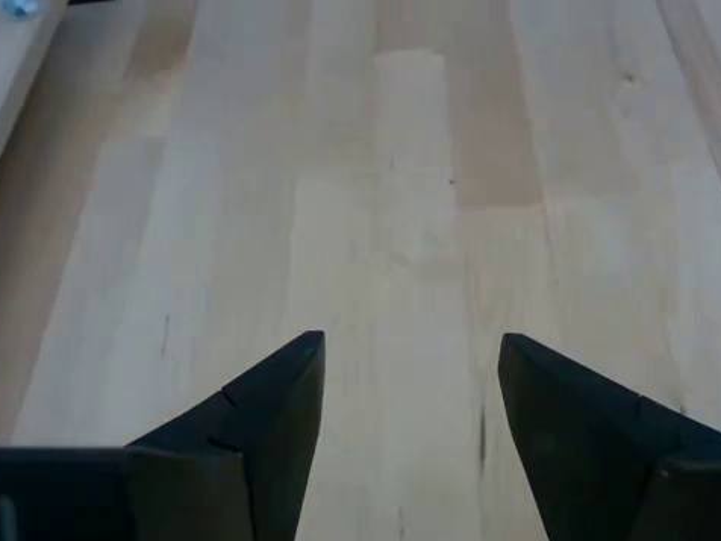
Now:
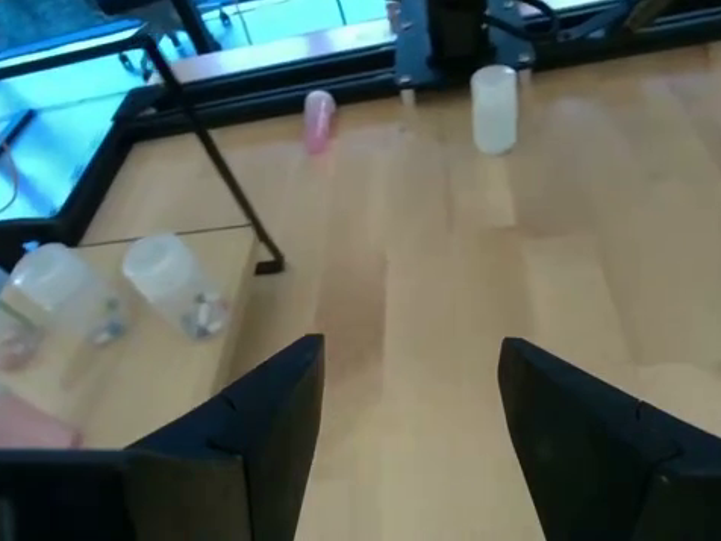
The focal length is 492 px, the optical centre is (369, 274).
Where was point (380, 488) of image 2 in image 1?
[167, 139]
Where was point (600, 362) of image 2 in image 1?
[349, 52]
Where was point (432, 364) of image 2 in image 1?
[223, 59]
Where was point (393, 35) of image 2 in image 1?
out of view
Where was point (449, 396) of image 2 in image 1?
[230, 79]
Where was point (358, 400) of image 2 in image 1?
[160, 87]
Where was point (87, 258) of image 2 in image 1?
out of view
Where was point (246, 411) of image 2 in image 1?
on the gripper
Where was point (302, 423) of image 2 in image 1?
on the gripper
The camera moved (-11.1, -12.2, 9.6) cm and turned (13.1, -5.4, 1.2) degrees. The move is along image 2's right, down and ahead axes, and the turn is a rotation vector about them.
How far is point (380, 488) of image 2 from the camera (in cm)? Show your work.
Match in image 1: (167, 139)
Lens distortion: small
Without the rotation = (167, 139) rotated by (-13.1, 5.4, -1.2) degrees = (224, 261)
Shift in y = 261 - 488 = -227 px
Pixels from centre = 261 - 274 = -13 px
Depth = (focal length · move down - pixels from centre · move ahead) / shift = (492 · (-12.2) - (-13) · 9.6) / (-227) = (-6002.4 - (-124.8)) / (-227) = -5877.6 / (-227) = 25.9 cm
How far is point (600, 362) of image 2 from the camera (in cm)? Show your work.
Match in image 1: (349, 52)
Lens distortion: small
Without the rotation = (349, 52) rotated by (-13.1, 5.4, -1.2) degrees = (392, 177)
Shift in x = 392 - 600 = -208 px
Pixels from centre = 392 - 369 = 23 px
Depth = (focal length · move right - pixels from centre · move ahead) / shift = (492 · (-11.1) - 23 · 9.6) / (-208) = (-5461.2 - 220.8) / (-208) = -5682 / (-208) = 27.3 cm
